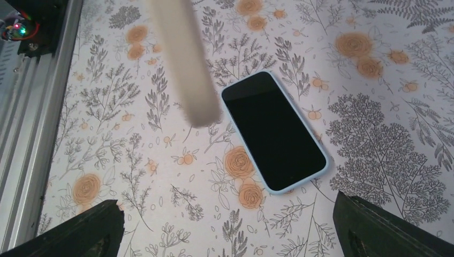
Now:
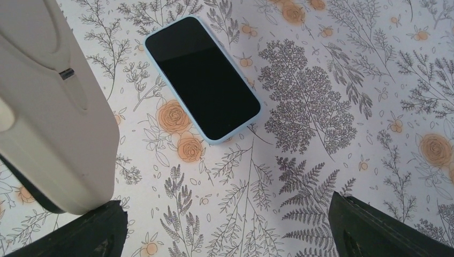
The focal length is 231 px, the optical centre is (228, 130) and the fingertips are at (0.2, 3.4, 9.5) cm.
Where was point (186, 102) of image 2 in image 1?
[252, 150]
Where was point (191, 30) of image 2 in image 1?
[263, 84]
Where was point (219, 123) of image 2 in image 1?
[282, 174]
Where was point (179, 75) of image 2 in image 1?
[248, 124]
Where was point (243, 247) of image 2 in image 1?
out of view
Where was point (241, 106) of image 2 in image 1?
[306, 160]
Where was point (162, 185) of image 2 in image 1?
[220, 227]
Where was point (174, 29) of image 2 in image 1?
[248, 82]
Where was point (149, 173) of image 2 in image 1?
[210, 212]
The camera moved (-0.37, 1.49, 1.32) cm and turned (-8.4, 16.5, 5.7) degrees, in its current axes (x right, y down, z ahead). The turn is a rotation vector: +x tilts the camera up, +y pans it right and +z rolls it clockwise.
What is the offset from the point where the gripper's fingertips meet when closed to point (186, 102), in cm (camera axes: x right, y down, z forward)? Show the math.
Same point in image 1: (252, 150)
Lens distortion: small
Corrected for the turn = (252, 150) rotated by (8.4, -16.5, -5.7) degrees = (185, 117)
Shift in y = 117 − 102 = 15 px
Pixels from centre = 117 − 130 = -13 px
Depth = (focal length × move down − pixels from centre × move ahead) ÷ shift = (231 × 1.49 − (-13) × 1.32) ÷ 15 = (344.19 − (-17.16)) ÷ 15 = 361.35 ÷ 15 = 24.1 cm
Right of the camera = (x − centre x) × depth ÷ focal length = (186 − 228) × 24.1 ÷ 231 = -4.4 cm
Down from the camera = (y − centre y) × depth ÷ focal length = (102 − 130) × 24.1 ÷ 231 = -2.9 cm
Offset = (right, down, depth) − fingertips = (-4.4, -2.9, 24.1) − (0.2, 3.4, 9.5) = (-4.6, -6.3, 14.6) cm
Between the fingers? no
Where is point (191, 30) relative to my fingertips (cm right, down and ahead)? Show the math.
Same point in image 1: (263, 84)
Lens distortion: small
Corrected for the turn = (263, 84) rotated by (8.4, -16.5, -5.7) degrees = (189, 47)
Shift in y = 47 − 30 = 17 px
Pixels from centre = 47 − 130 = -83 px
Depth = (focal length × move down − pixels from centre × move ahead) ÷ shift = (231 × 1.49 − (-83) × 1.32) ÷ 17 = (344.19 − (-109.56)) ÷ 17 = 453.75 ÷ 17 = 26.7 cm
Right of the camera = (x − centre x) × depth ÷ focal length = (191 − 228) × 26.7 ÷ 231 = -4.3 cm
Down from the camera = (y − centre y) × depth ÷ focal length = (30 − 130) × 26.7 ÷ 231 = -11.6 cm
Offset = (right, down, depth) − fingertips = (-4.3, -11.6, 26.7) − (0.2, 3.4, 9.5) = (-4.5, -15.0, 17.2) cm
Between the fingers? no
